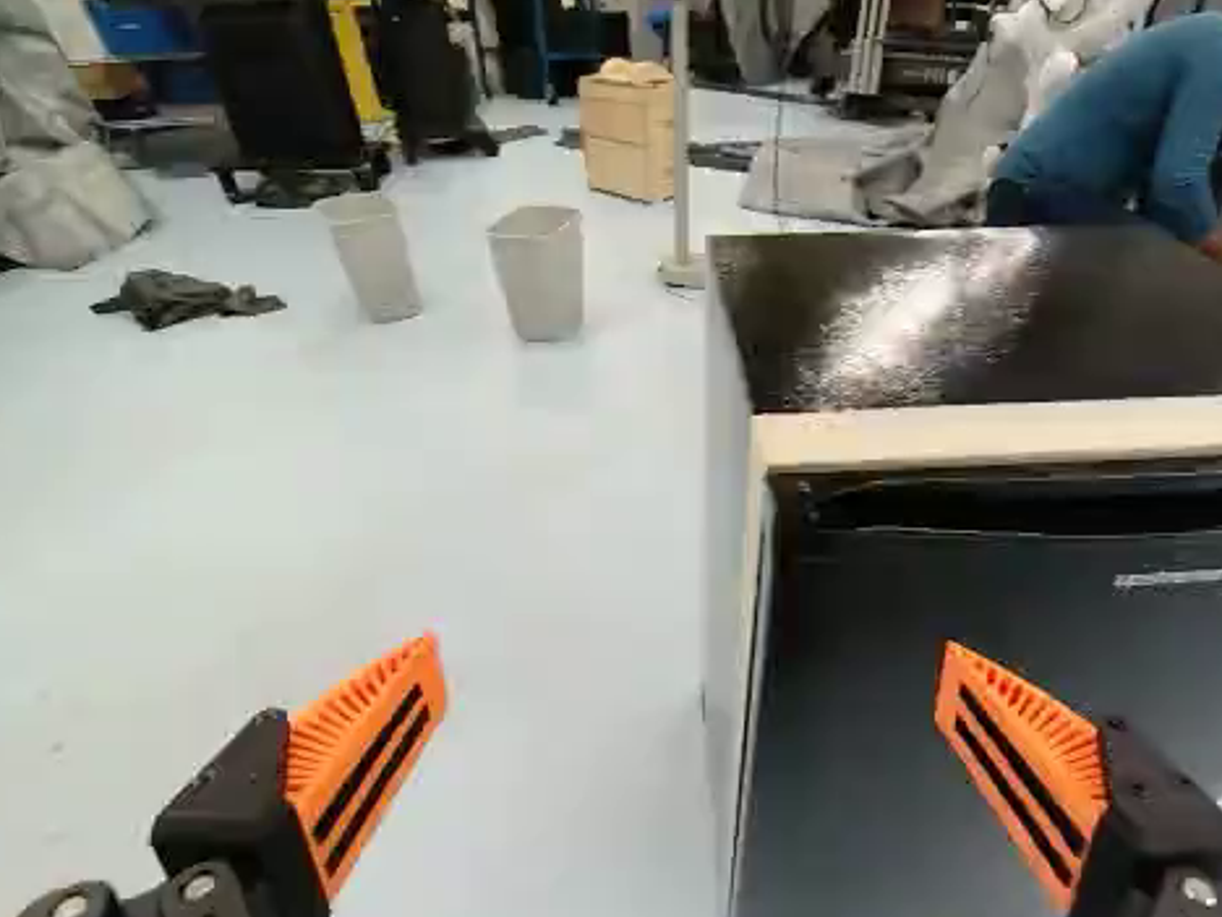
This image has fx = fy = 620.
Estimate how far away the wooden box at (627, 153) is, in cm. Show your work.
True size ≈ 54.3 cm
Edge pixels: (627, 82), (627, 194)
Size in pixels = 194 - 82 = 112 px
Depth = focal length × true size / size in pixels = 620 × 54.3 / 112 = 300.6 cm
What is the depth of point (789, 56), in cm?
651.3
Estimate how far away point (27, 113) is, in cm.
269.1
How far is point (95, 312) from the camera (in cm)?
243.2
